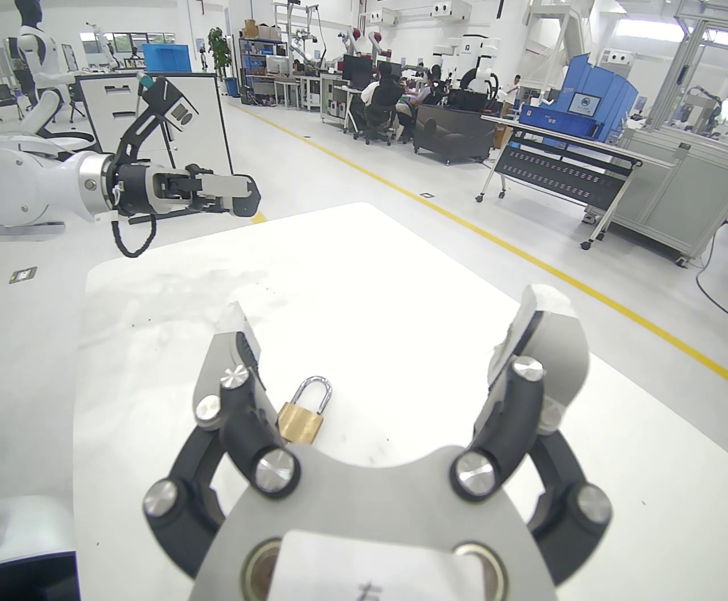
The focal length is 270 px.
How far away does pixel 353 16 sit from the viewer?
5.55 m

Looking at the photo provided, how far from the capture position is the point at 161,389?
11.73 inches

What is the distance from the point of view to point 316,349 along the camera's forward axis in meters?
0.35

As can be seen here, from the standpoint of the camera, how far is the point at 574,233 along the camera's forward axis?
2.32 m

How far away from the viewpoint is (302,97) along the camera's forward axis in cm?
580.2

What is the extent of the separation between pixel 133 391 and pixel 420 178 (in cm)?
343.7

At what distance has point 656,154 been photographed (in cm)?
188.2

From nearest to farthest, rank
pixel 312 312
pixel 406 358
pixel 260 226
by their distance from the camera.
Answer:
pixel 406 358 → pixel 312 312 → pixel 260 226

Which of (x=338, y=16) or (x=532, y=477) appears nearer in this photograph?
(x=532, y=477)

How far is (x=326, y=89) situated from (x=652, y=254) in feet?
18.94

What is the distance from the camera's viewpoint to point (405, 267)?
51.2cm

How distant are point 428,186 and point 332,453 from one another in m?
3.14

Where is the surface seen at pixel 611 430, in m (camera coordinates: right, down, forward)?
(0.277, 0.162, 0.284)

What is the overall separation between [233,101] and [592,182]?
7.19 metres

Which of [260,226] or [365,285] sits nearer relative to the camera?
[365,285]

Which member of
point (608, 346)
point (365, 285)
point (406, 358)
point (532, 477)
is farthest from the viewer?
point (608, 346)

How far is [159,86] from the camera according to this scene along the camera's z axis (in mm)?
287

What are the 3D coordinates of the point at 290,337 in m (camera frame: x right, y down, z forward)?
(-0.102, 0.068, 0.365)

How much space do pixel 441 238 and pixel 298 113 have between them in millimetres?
5573

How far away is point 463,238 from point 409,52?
610.7cm

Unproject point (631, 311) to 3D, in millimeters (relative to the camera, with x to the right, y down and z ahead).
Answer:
(1585, 146, 1527)

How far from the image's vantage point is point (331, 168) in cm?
328.3

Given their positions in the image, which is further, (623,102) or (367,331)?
(623,102)
